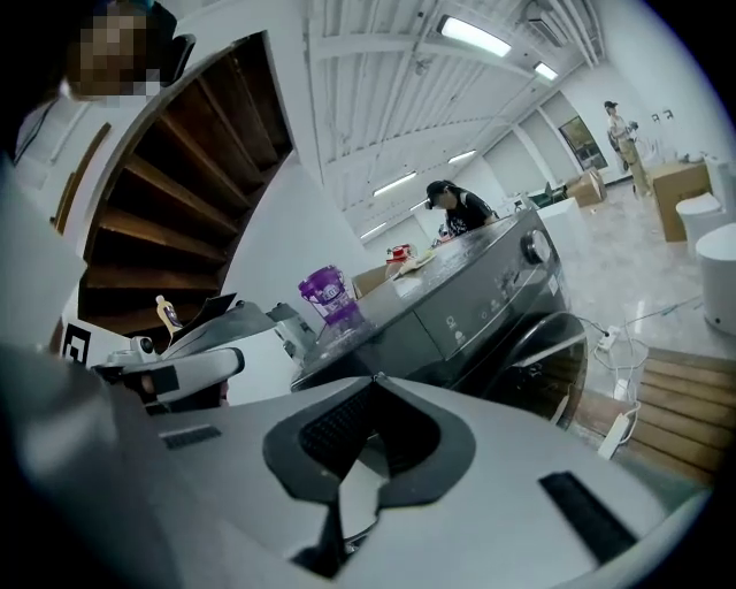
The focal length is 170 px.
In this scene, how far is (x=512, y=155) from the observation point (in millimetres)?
3306

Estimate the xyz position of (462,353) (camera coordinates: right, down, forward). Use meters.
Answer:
(0.129, 0.086, 0.226)

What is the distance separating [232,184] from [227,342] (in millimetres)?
1456

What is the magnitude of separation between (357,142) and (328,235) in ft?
5.501

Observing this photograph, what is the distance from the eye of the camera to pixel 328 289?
0.573m

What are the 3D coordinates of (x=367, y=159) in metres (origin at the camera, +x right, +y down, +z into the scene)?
(-0.086, -2.167, 2.406)

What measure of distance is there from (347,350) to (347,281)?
1.463 meters

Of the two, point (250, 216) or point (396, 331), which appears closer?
point (396, 331)

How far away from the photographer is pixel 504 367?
0.195m

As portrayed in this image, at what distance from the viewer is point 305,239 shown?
5.047ft

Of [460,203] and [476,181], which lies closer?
[460,203]

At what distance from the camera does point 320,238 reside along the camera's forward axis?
1575 mm

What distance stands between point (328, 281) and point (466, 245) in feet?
1.395

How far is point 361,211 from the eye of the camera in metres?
4.149

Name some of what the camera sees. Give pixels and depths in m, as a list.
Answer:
- black cap [437,188]: 1.239 m
- purple bucket [331,297]: 0.576 m
- dark washing machine [495,287]: 0.239 m

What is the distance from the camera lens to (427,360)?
22.2 centimetres

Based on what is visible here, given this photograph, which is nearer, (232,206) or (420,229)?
(232,206)

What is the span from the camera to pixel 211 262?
3.850 ft
